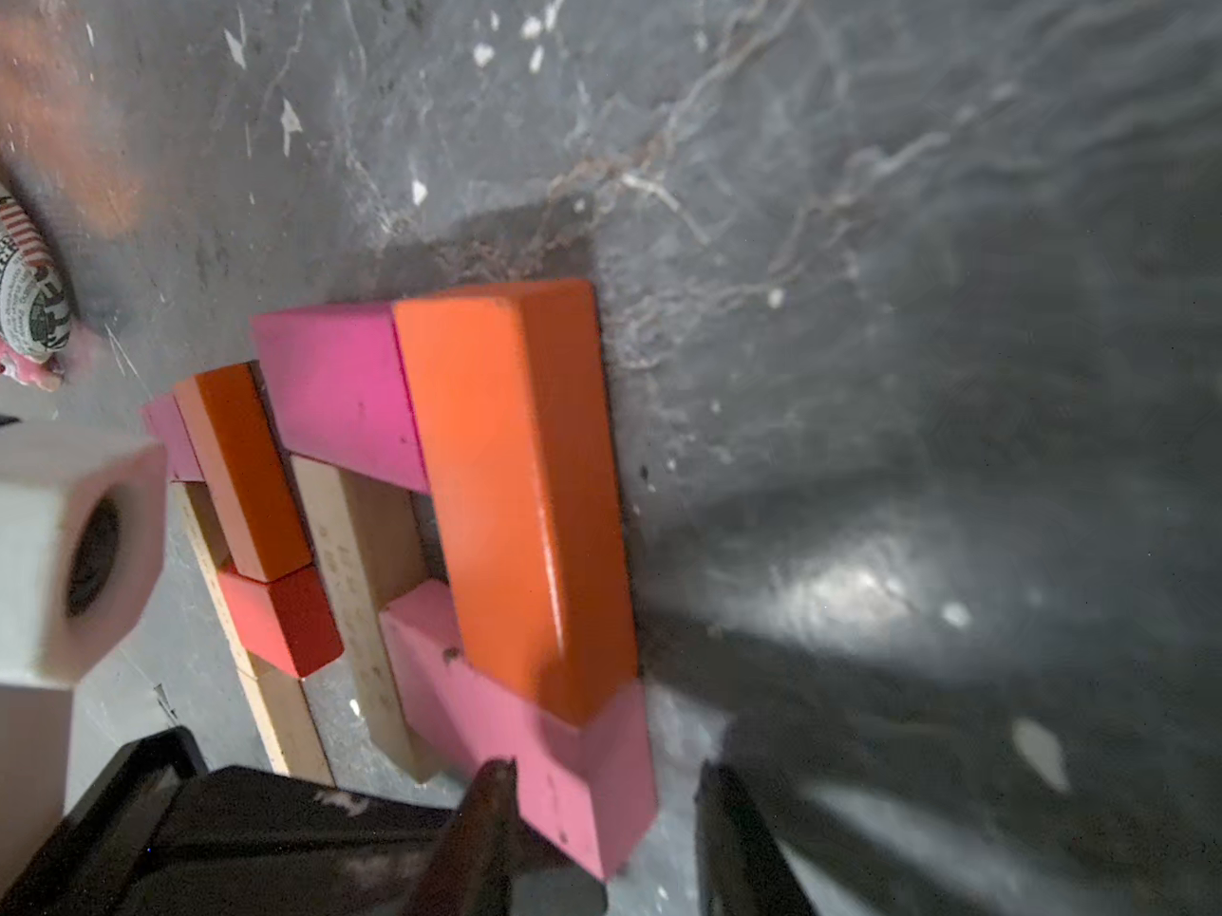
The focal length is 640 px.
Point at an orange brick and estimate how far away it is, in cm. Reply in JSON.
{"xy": [219, 401], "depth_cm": 18.4}
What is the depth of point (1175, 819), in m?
0.060
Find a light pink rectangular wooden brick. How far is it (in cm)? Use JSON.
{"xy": [586, 769], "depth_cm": 9.8}
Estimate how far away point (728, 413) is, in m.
0.081
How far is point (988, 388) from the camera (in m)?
0.061
